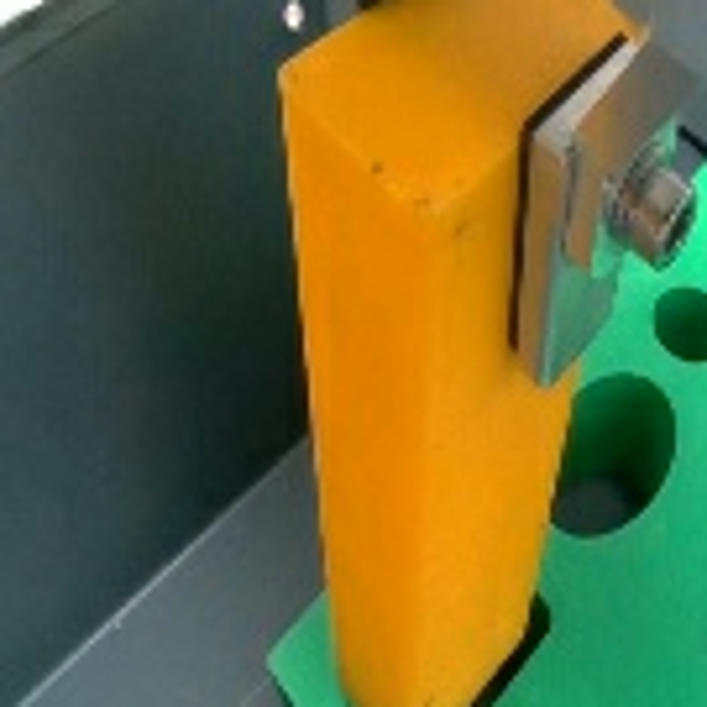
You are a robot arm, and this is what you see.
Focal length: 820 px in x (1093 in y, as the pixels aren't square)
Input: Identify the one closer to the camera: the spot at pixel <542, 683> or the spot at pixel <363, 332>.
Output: the spot at pixel <363, 332>
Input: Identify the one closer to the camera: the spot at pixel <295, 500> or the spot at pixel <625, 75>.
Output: the spot at pixel <625, 75>
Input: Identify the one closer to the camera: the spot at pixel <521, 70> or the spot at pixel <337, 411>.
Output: the spot at pixel <521, 70>
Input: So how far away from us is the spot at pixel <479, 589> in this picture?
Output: approx. 18.4 centimetres
